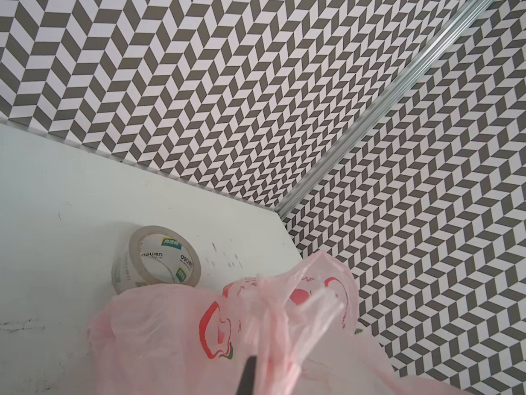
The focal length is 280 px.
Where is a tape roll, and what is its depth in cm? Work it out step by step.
Location: (159, 259)
Edge pixels: (115, 261), (196, 253)
Span in pixels = √((196 − 115)² + (261 − 253)²) = 81 px
Real span ≈ 10.8 cm
Depth = focal length × real span ÷ span in pixels = 280 × 10.8 ÷ 81 = 37.3 cm
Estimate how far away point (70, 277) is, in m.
0.325
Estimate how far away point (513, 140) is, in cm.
56.2
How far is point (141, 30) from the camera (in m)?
0.418
